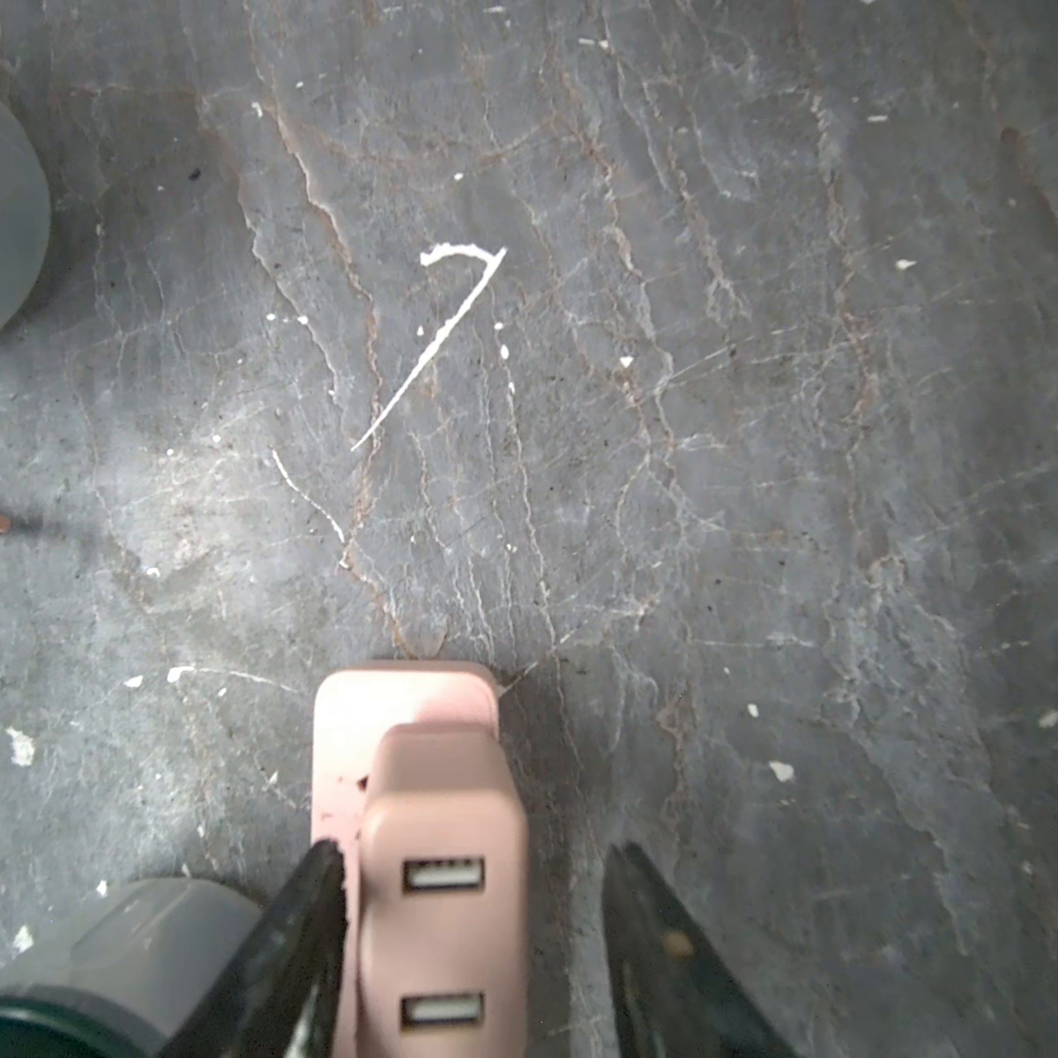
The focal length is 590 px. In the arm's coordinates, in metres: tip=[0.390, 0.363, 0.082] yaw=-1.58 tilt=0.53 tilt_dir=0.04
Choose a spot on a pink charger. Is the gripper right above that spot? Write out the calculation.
Pink charger: at (443, 917)
Spot straight below the gripper: (487, 868)
Error right in the picture ≈ -0.006 m
Error up in the picture ≈ 0.000 m
Picture right, in the arm's axes = (cos(yaw), sin(yaw)) = (cos(-1.58), sin(-1.58)) = (-0.009, -1.000)
Picture up, in the arm's axes = (-sin(yaw), cos(yaw)) = (1.000, -0.009)
Move = error right × picture right + error up × picture up = -0.006 × (-0.009, -1.000) + 0.000 × (1.000, -0.009) = (0.000, 0.006) m
Goal = tip + move = (0.390, 0.363) + (0.000, 0.006) = (0.390, 0.369) m
Length of the move = √(0.000² + 0.006²) = 0.006 m
Lined up (within 0.02 m)? 0.006 < 0.02, so yes
